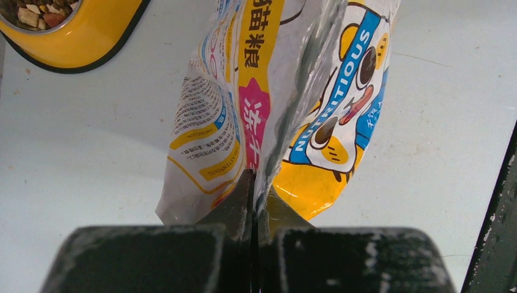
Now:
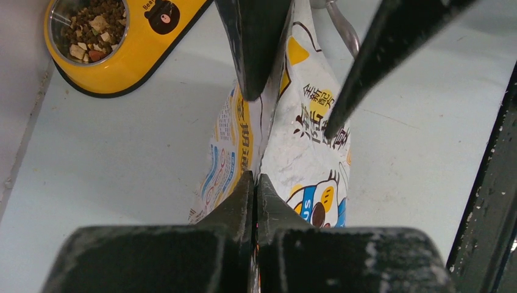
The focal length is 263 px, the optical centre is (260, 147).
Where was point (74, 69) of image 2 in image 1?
[29, 40]
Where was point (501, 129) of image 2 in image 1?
out of view
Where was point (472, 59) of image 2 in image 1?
out of view
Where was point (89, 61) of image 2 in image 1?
[47, 28]
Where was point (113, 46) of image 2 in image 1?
[73, 5]
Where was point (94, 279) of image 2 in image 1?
on the gripper
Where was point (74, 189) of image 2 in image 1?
[62, 183]
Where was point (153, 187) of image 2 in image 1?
[153, 169]
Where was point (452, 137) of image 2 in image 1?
[491, 71]
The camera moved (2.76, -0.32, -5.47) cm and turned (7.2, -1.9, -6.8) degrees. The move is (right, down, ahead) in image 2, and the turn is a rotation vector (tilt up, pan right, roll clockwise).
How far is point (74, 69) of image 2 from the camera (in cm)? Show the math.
Match in image 1: (29, 40)
Lens distortion: small
Corrected for the turn = (29, 40) rotated by (-7.2, 1.9, 6.8) degrees = (65, 55)
Disparity in y = 55 - 69 = -14 px
Pixels from centre = 55 - 147 = -92 px
Depth = (focal length · move down - pixels from centre · move ahead) / disparity = (263 · (-0.32) - (-92) · (-5.47)) / (-14) = (-84.16 - 503.24) / (-14) = -587.4 / (-14) = 42.0 cm
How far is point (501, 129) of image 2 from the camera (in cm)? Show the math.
Match in image 1: out of view, so can't triangulate
Depth ≈ 37.2 cm
